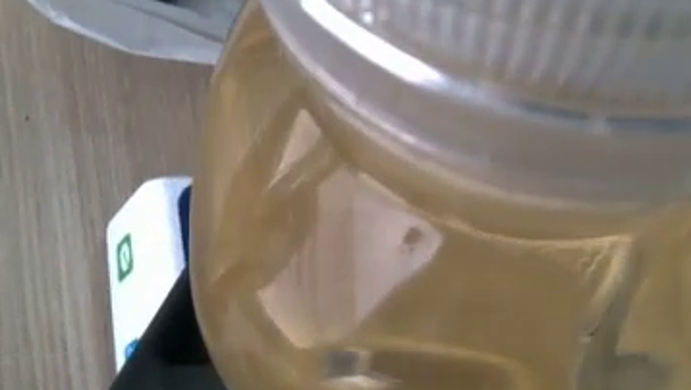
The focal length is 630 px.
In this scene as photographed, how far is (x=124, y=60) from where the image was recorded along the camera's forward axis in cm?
34.6

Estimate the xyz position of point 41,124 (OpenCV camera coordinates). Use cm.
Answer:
(-14.0, -3.3, 30.4)

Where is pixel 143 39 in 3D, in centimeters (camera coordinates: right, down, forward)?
(-9.4, -7.3, 30.7)

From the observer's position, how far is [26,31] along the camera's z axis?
323 mm

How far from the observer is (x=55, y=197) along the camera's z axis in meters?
0.292

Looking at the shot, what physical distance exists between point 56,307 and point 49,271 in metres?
0.016

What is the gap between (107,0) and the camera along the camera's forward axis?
312 millimetres

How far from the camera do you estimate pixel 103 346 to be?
27.3cm

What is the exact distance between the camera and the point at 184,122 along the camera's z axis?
1.144ft

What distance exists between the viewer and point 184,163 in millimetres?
335

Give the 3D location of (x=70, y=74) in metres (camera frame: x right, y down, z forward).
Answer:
(-0.135, -0.060, 0.325)

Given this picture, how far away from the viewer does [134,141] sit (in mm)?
326

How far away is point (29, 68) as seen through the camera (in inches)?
12.38
